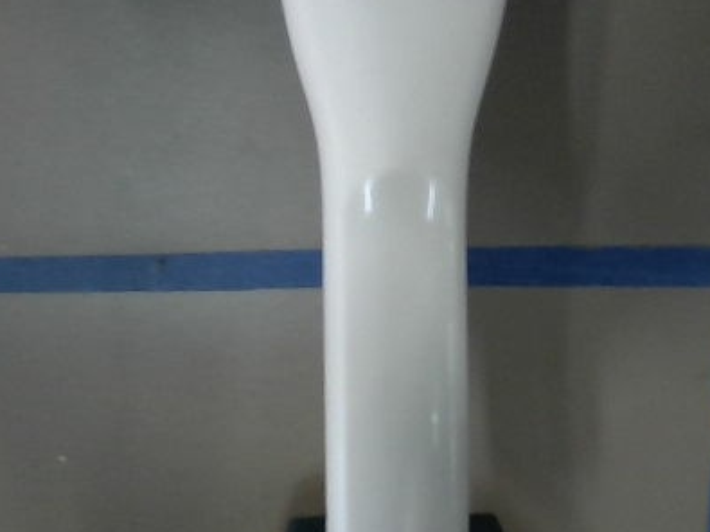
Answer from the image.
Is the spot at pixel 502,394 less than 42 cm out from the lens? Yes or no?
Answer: yes
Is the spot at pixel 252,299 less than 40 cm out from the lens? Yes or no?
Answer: yes
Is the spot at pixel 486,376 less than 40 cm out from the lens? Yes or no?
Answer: yes
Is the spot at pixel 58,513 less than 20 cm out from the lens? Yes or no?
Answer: no
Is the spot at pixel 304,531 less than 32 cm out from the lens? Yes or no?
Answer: yes
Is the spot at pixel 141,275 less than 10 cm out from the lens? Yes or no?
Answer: no
